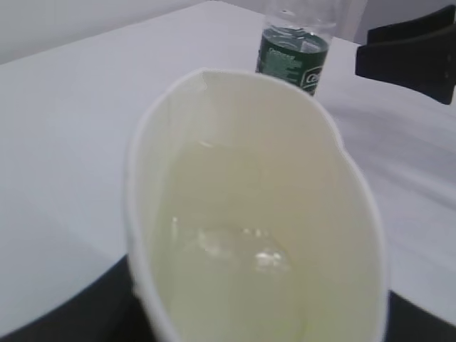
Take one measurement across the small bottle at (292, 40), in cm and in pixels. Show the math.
True size ≈ 5.8 cm
Opposite edges: (262, 35), (328, 48)
Size in pixels = √((328 − 262)² + (48 − 35)²) = 67 px
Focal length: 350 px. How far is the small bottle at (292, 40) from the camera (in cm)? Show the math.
Distance = focal length × true size ÷ size in pixels = 350 × 5.8 ÷ 67 = 30.3 cm
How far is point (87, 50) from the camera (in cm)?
41.2
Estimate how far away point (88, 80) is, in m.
0.36
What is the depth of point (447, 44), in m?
0.25
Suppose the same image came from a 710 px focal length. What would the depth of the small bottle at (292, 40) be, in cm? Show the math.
Distance = focal length × true size ÷ size in pixels = 710 × 5.8 ÷ 67 = 61.5 cm
